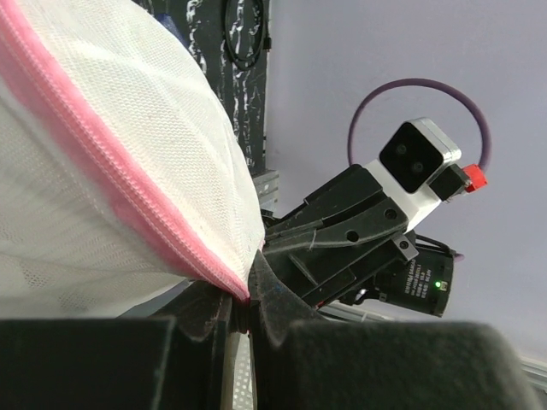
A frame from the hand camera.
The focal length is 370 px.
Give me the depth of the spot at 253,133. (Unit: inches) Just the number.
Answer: 28.7
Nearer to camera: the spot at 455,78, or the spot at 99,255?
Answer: spot at 99,255
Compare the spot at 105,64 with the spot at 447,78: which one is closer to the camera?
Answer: spot at 105,64
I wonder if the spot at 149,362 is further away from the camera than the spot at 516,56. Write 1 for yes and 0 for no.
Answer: 0
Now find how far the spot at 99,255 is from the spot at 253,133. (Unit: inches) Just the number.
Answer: 25.3
